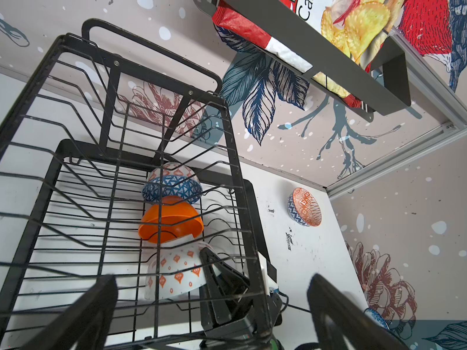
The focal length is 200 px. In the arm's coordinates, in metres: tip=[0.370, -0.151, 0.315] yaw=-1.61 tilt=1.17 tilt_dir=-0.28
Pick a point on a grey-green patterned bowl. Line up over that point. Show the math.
Grey-green patterned bowl: at (178, 285)
Spot straight below the gripper: (114, 315)
Offset right in the image ≈ 0.047 m
Offset up in the image ≈ 0.023 m
Image right, in the arm's axes = (cos(yaw), sin(yaw)) = (cos(-1.61), sin(-1.61)) = (-0.039, -0.999)
Image up, in the arm's axes = (-sin(yaw), cos(yaw)) = (0.999, -0.039)
Move = offset right · image right + offset up · image up = 0.047 · (-0.039, -0.999) + 0.023 · (0.999, -0.039) = (0.021, -0.048) m
Target = tip + move = (0.370, -0.151) + (0.021, -0.048) = (0.391, -0.199) m
Length of the move = √(0.021² + (-0.048)²) = 0.052 m
Lined up before moving (within 0.02 m)? 0.052 ≥ 0.02, so no
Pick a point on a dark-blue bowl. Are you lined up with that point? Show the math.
Dark-blue bowl: at (171, 189)
Spot straight below the gripper: (114, 315)
Offset right in the image ≈ 0.037 m
Offset up in the image ≈ 0.174 m
Image right, in the arm's axes = (cos(yaw), sin(yaw)) = (cos(-1.61), sin(-1.61)) = (-0.039, -0.999)
Image up, in the arm's axes = (-sin(yaw), cos(yaw)) = (0.999, -0.039)
Move = offset right · image right + offset up · image up = 0.037 · (-0.039, -0.999) + 0.174 · (0.999, -0.039) = (0.172, -0.044) m
Target = tip + move = (0.370, -0.151) + (0.172, -0.044) = (0.542, -0.195) m
Length of the move = √(0.172² + (-0.044)²) = 0.178 m
Lined up (within 0.02 m)? 0.178 ≥ 0.02, so no
